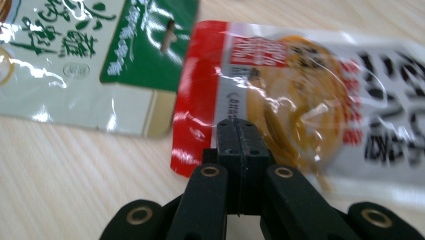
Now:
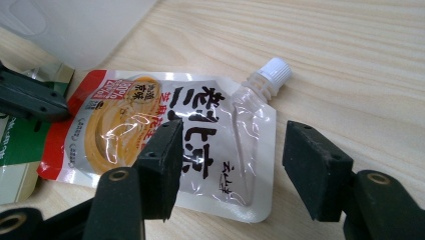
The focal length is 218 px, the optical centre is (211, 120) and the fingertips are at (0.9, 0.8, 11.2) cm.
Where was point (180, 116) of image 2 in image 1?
[393, 95]
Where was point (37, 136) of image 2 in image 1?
[165, 59]
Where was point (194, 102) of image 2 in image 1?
[404, 76]
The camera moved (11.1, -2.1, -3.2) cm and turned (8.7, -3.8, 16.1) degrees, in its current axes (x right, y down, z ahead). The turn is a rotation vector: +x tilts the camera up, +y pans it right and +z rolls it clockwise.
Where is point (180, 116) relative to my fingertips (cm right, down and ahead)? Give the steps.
Same point in image 1: (393, 95)
Lens distortion: small
Without the rotation = (393, 95) rotated by (-8.7, 3.8, -16.1) degrees = (404, 74)
Shift in x = 404 - 180 = 224 px
Pixels from centre = 404 - 211 = 193 px
Depth = (focal length * move right - pixels from centre * move ahead) / shift = (218 * 11.1 - 193 * (-3.2)) / 224 = (2419.8 - (-617.6)) / 224 = 3037.4 / 224 = 13.6 cm
Right of the camera = (x - centre x) * depth / focal length = (180 - 211) * 13.6 / 218 = -1.9 cm
Down from the camera = (y - centre y) * depth / focal length = (116 - 120) * 13.6 / 218 = -0.2 cm
Offset = (right, down, depth) - fingertips = (-1.9, -0.2, 13.6) - (0.9, 0.8, 11.2) = (-2.8, -1.0, 2.4) cm
Is that point where the fingertips would close? no
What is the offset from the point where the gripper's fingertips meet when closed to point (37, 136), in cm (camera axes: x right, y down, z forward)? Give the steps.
Same point in image 1: (165, 59)
Lens distortion: small
Without the rotation = (165, 59) rotated by (-8.7, 3.8, -16.1) degrees = (171, 106)
Shift in x = 171 - 37 = 134 px
Pixels from centre = 171 - 211 = -40 px
Depth = (focal length * move right - pixels from centre * move ahead) / shift = (218 * 11.1 - (-40) * (-3.2)) / 134 = (2419.8 - 128) / 134 = 2291.8 / 134 = 17.1 cm
Right of the camera ~ -13.8 cm
Down from the camera ~ 1.3 cm
Offset = (right, down, depth) - fingertips = (-13.8, 1.3, 17.1) - (0.9, 0.8, 11.2) = (-14.7, 0.5, 5.9) cm
Is that point where the fingertips would close? no
